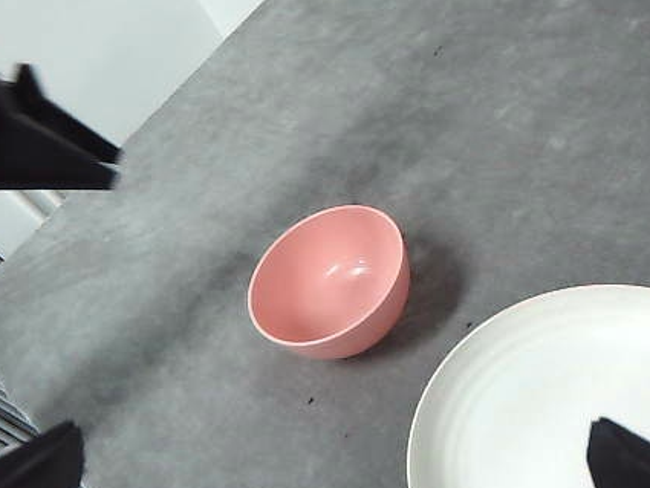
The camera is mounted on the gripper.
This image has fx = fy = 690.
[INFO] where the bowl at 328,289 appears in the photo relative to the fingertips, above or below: above
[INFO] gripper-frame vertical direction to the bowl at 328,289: down
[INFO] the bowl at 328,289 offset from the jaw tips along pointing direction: 39.0 cm
